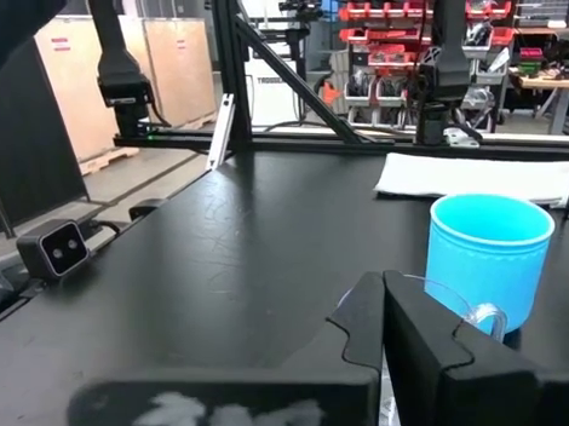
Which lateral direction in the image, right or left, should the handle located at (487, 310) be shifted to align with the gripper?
Left
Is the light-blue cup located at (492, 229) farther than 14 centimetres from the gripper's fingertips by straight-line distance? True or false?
True
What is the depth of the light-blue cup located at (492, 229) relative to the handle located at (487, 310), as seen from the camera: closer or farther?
Farther
